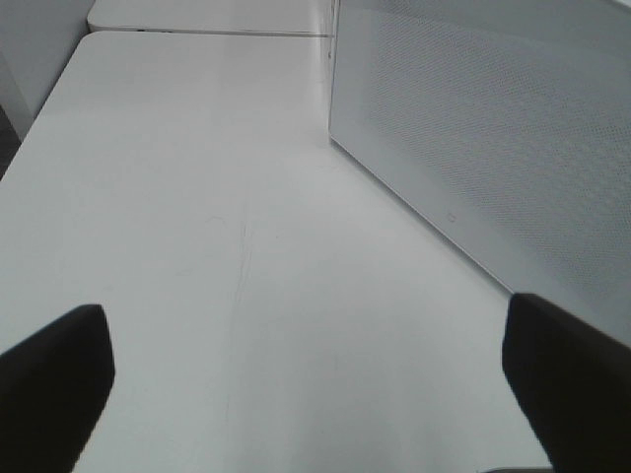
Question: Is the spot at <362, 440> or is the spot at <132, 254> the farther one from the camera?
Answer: The spot at <132, 254>.

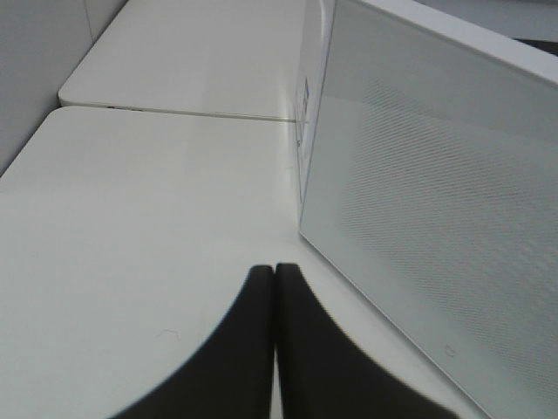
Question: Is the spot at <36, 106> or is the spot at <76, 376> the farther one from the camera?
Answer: The spot at <36, 106>.

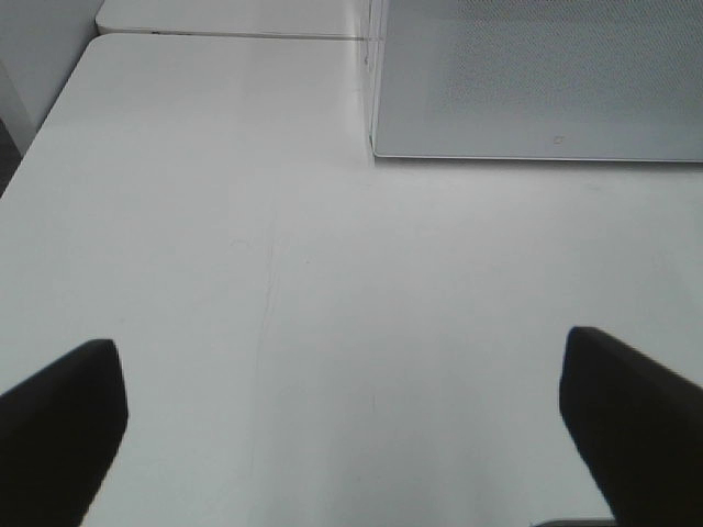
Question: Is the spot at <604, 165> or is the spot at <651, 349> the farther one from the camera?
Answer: The spot at <604, 165>.

